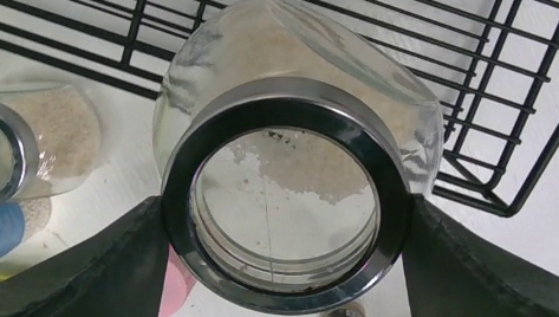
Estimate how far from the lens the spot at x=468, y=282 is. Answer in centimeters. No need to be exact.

9

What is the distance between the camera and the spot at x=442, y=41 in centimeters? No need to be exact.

38

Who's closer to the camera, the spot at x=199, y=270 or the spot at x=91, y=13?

spot at x=199, y=270

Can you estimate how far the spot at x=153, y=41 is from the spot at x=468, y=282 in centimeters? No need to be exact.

36

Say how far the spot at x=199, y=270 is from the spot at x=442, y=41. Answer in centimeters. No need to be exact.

31

